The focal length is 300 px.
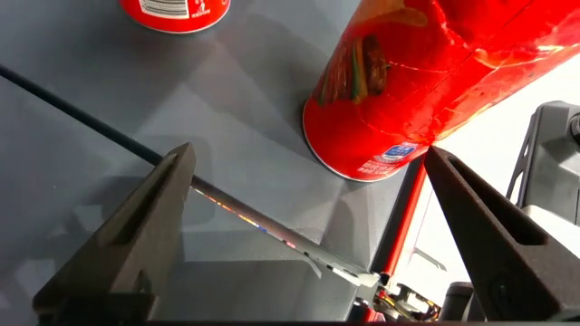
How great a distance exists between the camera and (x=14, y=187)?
0.137 meters

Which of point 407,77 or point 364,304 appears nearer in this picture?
point 407,77

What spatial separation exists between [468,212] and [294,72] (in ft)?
0.425

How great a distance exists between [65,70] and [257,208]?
0.425 feet

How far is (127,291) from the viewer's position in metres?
0.072

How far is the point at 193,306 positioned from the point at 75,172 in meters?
0.086

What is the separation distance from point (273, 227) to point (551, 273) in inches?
4.20

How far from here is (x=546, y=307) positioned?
67 mm

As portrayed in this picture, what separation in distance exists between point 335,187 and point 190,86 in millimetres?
101

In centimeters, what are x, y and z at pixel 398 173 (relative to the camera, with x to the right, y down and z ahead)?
(6.4, 0.3, 17.5)

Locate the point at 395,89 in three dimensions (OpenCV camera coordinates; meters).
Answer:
(0.038, -0.028, 0.105)

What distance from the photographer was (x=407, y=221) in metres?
0.165

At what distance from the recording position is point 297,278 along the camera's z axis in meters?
0.144

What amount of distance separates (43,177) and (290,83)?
0.137 meters

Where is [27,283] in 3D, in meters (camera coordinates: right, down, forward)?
(-0.109, 0.048, 0.125)

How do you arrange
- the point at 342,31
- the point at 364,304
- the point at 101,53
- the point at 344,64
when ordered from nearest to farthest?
the point at 344,64 → the point at 364,304 → the point at 101,53 → the point at 342,31

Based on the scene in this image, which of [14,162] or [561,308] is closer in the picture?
[561,308]

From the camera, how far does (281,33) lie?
19.7 centimetres

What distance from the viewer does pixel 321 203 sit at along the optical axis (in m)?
0.159

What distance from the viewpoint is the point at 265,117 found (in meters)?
0.172

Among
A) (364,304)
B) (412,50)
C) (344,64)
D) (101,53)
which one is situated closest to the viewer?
(412,50)

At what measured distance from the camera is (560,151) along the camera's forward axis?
422 millimetres

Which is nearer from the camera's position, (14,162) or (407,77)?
(407,77)
